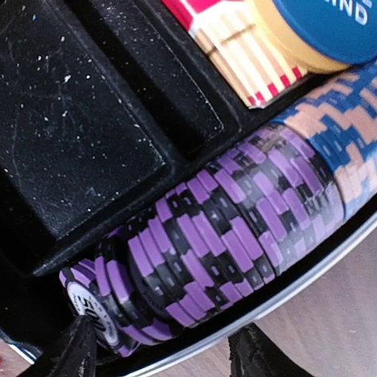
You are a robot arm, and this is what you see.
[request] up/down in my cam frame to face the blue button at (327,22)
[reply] up
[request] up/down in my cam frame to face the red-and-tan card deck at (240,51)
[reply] up
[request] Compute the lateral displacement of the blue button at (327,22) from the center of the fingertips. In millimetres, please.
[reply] right: 47
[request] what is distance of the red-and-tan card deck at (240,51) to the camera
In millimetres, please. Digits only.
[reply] 66
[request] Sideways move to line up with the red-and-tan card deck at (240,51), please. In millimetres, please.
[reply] right: 21
